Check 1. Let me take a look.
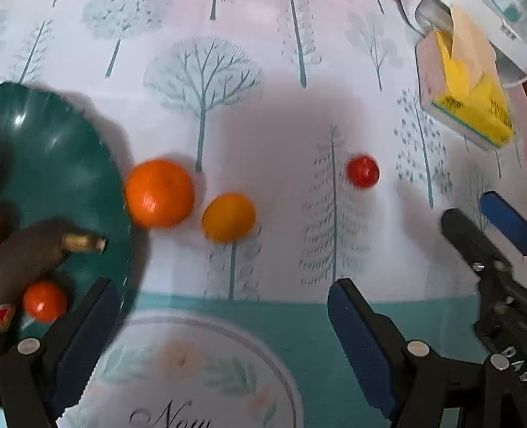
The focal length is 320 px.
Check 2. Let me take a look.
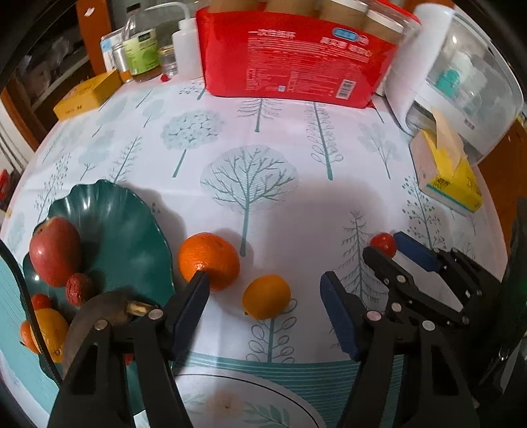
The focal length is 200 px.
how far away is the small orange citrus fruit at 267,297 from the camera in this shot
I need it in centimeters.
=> 13.1
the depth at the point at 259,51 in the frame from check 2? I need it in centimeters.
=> 18.6
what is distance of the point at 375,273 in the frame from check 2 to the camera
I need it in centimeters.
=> 14.2
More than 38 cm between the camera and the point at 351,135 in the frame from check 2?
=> no
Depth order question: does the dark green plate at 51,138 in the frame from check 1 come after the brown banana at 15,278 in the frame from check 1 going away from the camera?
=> yes
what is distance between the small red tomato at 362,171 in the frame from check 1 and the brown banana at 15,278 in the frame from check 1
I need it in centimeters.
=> 25.9
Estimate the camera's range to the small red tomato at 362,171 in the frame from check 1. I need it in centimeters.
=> 24.3
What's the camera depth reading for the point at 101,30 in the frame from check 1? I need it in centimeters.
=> 22.1
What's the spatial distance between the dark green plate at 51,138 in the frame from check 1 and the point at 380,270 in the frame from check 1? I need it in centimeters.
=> 27.7
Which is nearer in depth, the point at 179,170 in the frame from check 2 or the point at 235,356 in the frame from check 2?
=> point at 235,356 in the frame from check 2
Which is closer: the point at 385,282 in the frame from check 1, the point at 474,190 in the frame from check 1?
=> point at 385,282 in the frame from check 1
